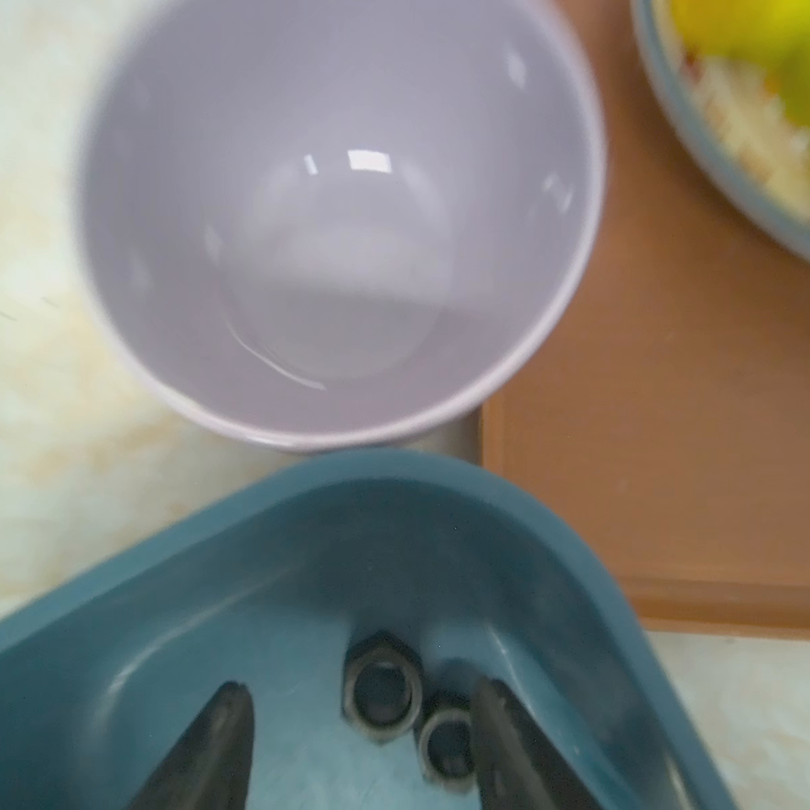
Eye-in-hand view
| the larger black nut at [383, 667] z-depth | 138 mm |
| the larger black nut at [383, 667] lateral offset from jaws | 5 mm to the right |
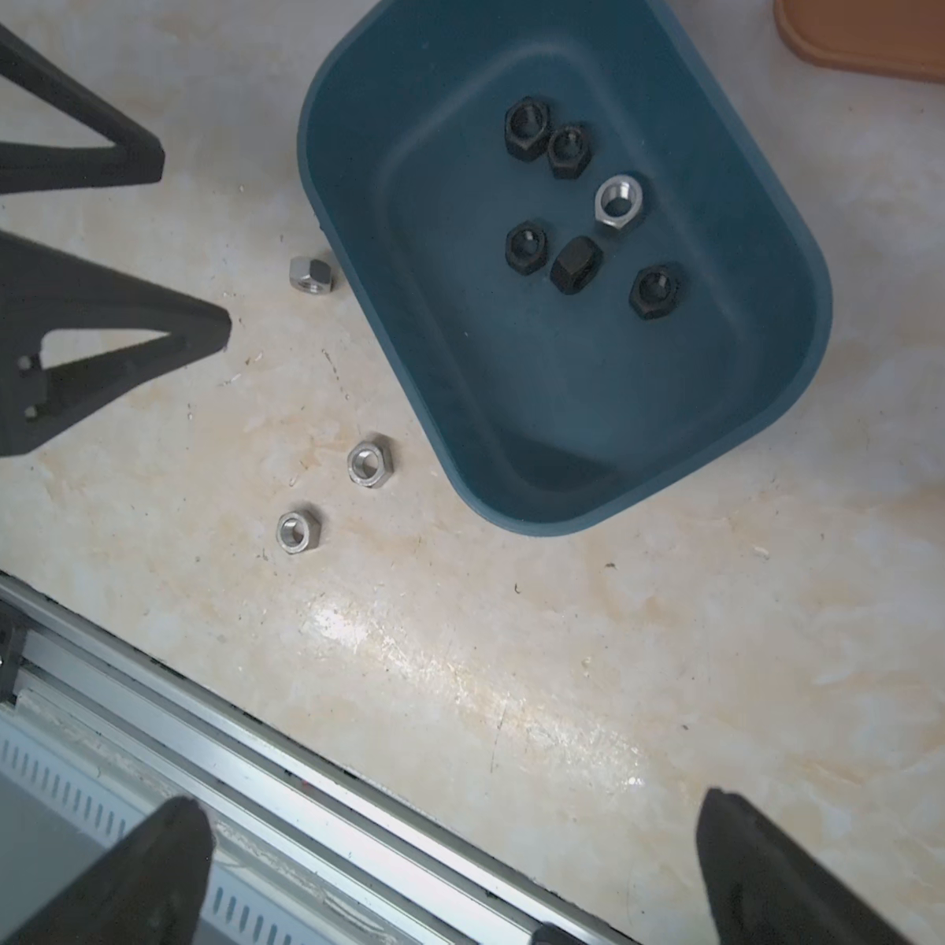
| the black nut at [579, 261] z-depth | 262 mm |
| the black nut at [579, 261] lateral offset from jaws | 59 mm to the right |
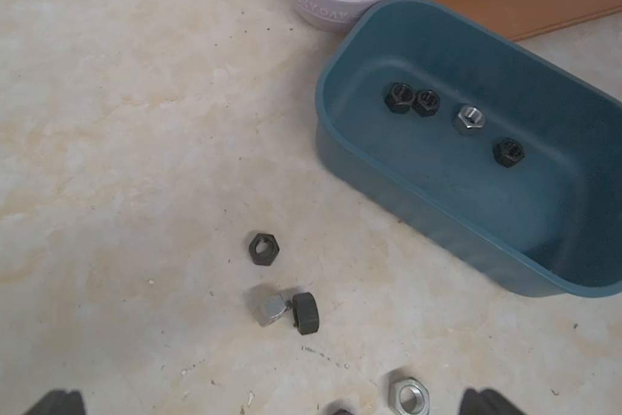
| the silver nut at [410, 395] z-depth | 275 mm |
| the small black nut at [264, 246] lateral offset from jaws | 4 mm to the right |
